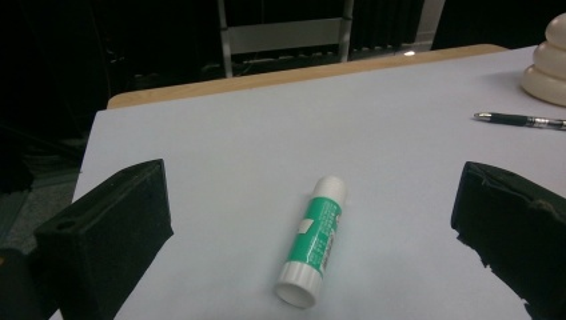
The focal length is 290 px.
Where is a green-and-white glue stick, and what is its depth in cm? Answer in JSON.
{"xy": [315, 240], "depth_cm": 18.3}
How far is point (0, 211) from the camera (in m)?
1.063
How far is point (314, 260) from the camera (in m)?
0.173
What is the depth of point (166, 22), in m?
1.567
